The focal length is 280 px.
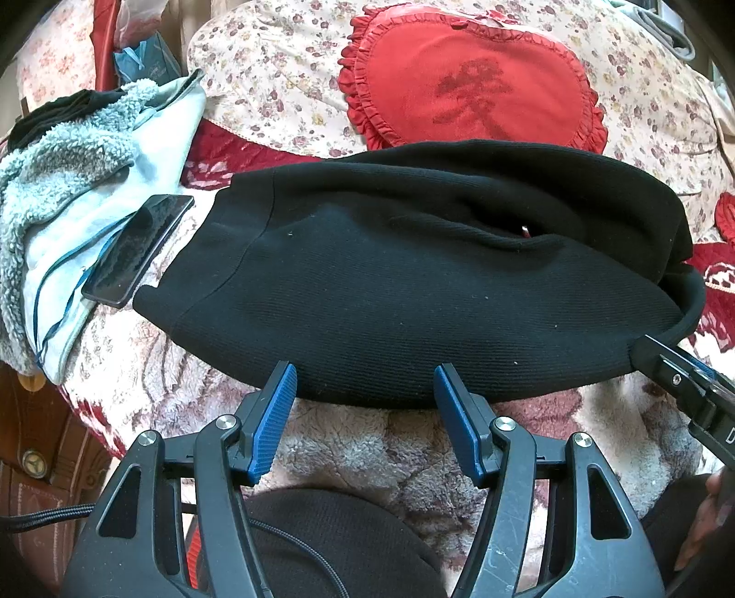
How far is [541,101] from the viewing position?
0.854 feet

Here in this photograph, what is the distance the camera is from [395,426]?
13.1 centimetres

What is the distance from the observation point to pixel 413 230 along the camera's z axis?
193 mm

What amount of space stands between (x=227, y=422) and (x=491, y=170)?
235mm

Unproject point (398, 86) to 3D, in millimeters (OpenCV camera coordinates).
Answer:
(48, -296, 308)

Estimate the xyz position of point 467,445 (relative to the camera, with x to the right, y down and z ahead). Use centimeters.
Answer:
(3.2, 4.4, 7.5)

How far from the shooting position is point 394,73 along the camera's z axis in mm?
298

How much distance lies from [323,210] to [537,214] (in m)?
0.167

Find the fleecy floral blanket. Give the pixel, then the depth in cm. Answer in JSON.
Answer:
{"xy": [368, 450], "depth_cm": 12.8}

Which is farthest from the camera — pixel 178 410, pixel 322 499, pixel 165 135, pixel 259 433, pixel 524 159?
pixel 165 135

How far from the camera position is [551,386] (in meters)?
0.113

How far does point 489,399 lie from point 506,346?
28 millimetres

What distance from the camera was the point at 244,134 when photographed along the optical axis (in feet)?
1.388

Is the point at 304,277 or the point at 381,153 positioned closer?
the point at 304,277

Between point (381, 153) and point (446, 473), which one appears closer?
point (446, 473)

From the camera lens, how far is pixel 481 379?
12.2 centimetres

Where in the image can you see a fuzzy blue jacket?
(70, 185)

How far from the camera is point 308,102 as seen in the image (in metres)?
0.434

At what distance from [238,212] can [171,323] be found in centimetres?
12.1
